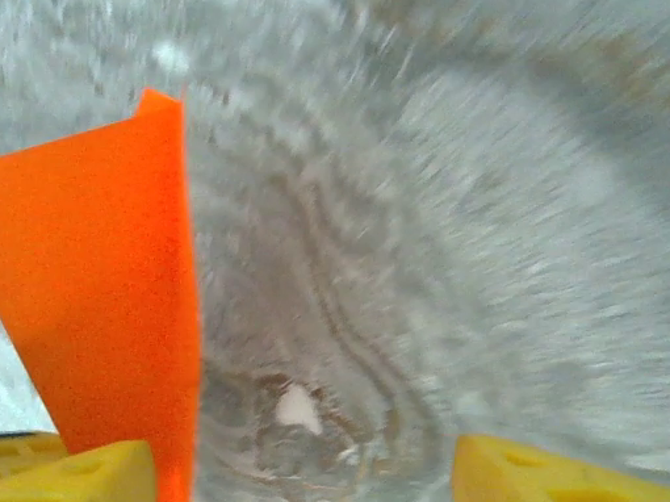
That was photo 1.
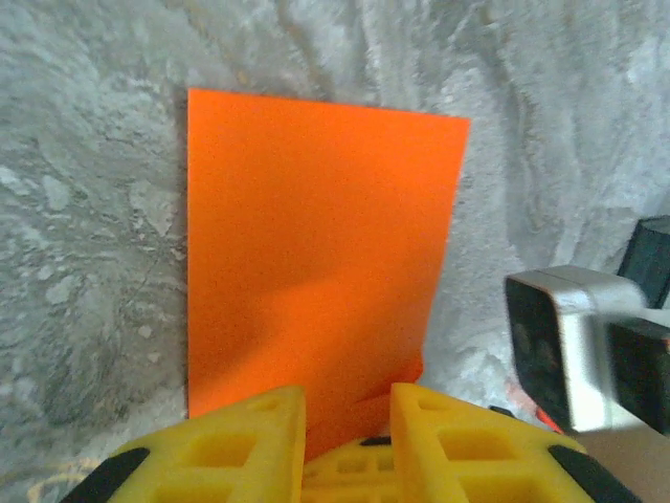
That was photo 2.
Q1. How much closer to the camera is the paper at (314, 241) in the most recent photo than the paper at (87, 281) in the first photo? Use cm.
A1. 4.3 centimetres

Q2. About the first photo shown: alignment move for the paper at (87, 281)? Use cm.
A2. 6.2 centimetres left, 0.5 centimetres up

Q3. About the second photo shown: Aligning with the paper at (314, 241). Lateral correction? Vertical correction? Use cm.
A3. 0.8 centimetres left, 2.9 centimetres up

